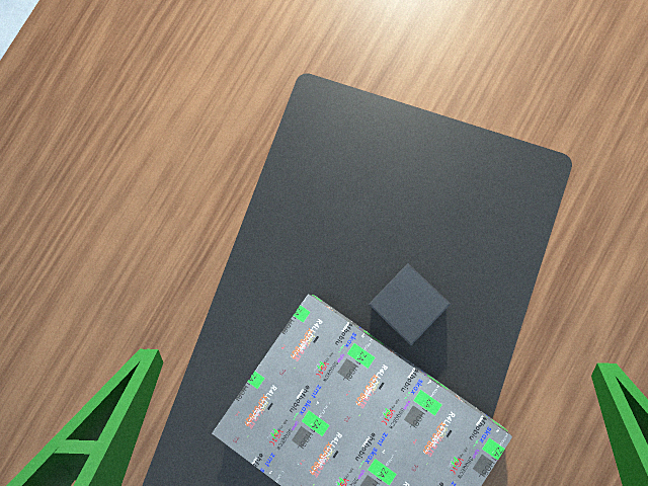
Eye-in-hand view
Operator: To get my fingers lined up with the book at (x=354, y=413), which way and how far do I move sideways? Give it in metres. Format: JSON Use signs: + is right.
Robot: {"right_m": -0.018}
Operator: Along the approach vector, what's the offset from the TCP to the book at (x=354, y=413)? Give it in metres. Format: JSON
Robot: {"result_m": 0.139}
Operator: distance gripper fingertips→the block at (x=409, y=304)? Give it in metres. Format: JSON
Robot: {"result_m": 0.261}
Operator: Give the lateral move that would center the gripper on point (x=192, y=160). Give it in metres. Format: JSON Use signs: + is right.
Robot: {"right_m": -0.161}
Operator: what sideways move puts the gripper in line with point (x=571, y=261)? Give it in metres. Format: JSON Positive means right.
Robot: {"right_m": 0.150}
